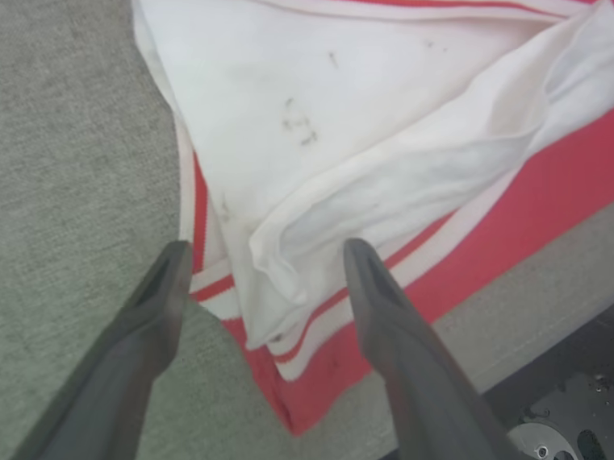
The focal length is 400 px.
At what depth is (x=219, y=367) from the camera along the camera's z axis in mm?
121

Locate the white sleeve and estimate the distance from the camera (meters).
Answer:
[382, 107], 0.122 meters

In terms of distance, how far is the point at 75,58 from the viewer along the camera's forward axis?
11.2 centimetres

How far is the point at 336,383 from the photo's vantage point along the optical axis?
12.8 centimetres

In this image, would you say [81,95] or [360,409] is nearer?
[81,95]

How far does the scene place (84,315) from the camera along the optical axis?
0.357 ft

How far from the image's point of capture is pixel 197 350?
11.8 centimetres

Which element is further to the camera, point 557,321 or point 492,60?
point 557,321

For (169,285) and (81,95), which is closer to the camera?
(169,285)

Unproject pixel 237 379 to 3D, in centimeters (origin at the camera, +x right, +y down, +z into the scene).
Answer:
(-2.1, 4.6, 12.2)

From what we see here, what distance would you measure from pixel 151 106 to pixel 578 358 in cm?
49.5

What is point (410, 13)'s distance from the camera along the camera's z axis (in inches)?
5.01

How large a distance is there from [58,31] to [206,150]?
5.9 centimetres

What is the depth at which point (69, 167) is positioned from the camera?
0.359 ft

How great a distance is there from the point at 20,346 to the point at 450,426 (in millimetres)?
109

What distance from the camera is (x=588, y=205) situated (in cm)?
16.3

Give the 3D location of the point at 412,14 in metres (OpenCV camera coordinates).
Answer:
(0.034, -0.070, 0.128)

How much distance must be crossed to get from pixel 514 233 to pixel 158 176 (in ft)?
0.416
